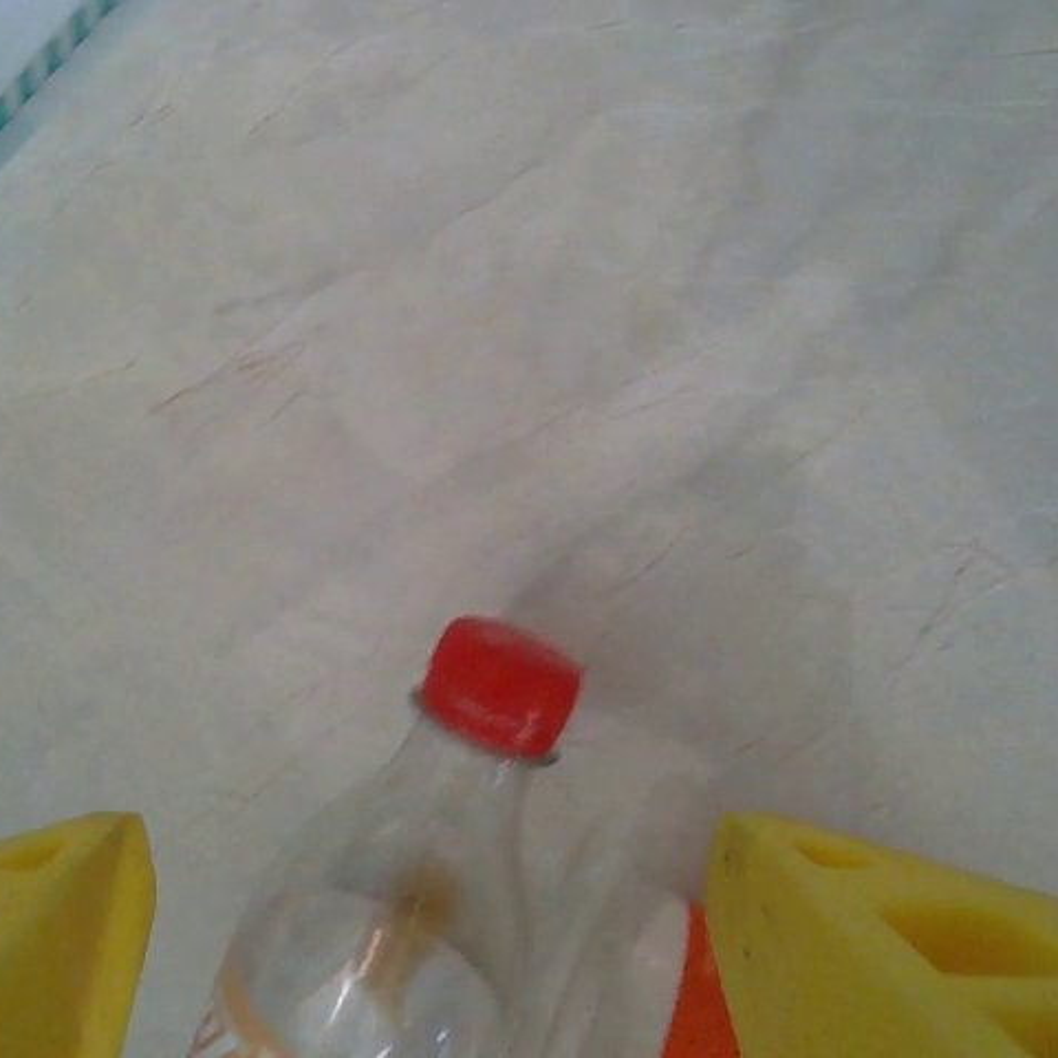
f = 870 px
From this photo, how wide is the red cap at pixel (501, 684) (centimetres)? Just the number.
2.9

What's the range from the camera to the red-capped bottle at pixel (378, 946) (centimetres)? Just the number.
17.1

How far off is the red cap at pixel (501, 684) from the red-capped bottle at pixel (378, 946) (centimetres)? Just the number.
5.9

